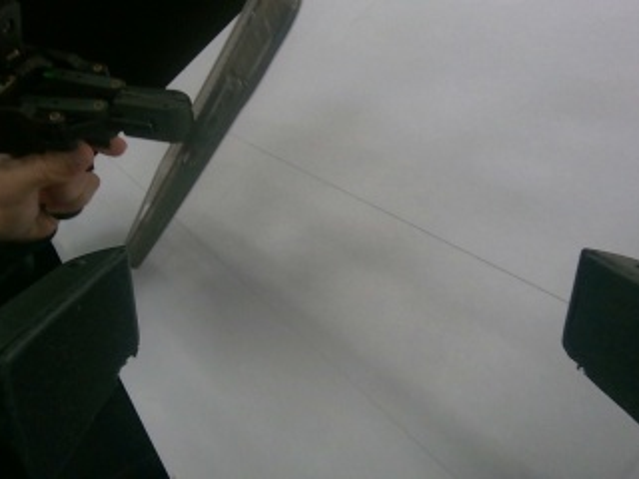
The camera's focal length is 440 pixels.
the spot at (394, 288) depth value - 0.24 m
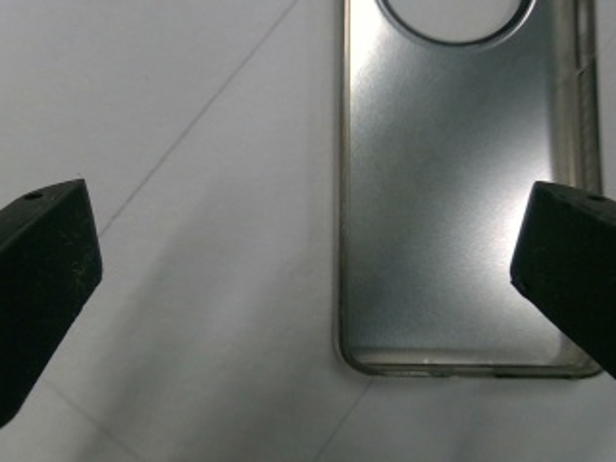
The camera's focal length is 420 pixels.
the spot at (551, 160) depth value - 0.14 m
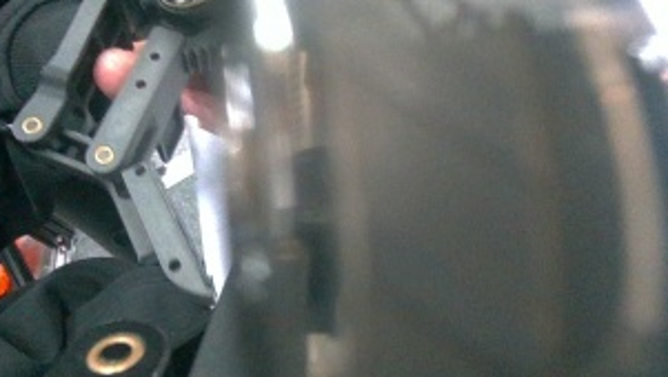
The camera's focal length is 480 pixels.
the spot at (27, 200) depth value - 0.27 m
